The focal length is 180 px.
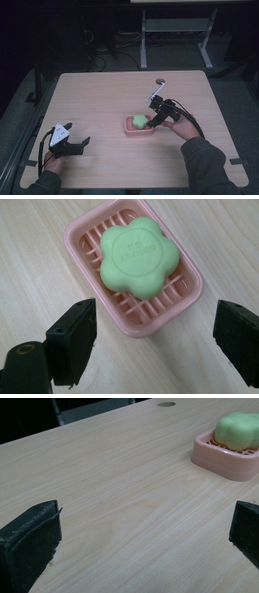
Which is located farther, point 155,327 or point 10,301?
point 10,301

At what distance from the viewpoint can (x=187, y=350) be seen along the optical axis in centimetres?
16.8

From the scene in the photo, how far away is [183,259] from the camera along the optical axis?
5.80 inches

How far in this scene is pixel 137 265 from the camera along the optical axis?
127 mm

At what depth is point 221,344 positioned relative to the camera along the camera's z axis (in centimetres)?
8.7

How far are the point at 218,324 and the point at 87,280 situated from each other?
105mm

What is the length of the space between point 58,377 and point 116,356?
10.7cm

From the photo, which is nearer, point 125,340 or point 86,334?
point 86,334

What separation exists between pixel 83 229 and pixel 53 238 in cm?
5.3

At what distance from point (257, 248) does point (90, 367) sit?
20.8cm

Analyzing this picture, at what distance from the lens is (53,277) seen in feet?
0.613

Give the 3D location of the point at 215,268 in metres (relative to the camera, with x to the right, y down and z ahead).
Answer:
(0.089, -0.029, 0.176)

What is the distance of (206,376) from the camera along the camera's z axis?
0.164 meters

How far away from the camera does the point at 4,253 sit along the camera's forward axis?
194mm

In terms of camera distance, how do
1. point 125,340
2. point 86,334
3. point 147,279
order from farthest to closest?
1. point 125,340
2. point 147,279
3. point 86,334

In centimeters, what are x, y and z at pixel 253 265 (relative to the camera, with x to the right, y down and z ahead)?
(12.8, -3.2, 17.4)

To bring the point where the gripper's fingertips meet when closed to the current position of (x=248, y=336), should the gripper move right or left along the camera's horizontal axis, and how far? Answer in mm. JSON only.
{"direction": "right", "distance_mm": 34}

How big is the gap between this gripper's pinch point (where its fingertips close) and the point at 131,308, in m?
0.049

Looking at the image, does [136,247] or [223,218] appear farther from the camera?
[223,218]

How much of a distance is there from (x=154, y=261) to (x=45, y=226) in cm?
13.8

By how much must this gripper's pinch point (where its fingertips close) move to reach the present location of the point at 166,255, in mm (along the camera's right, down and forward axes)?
(13, -39, 18)

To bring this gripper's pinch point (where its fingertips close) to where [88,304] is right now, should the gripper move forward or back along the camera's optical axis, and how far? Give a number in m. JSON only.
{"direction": "back", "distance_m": 0.023}

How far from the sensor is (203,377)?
6.46 inches

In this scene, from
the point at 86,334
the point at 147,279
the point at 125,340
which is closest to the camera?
the point at 86,334

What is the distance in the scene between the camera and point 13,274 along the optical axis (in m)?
0.190

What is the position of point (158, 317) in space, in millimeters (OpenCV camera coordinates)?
(24, 17, 143)

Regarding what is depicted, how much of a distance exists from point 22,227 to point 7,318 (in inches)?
3.85
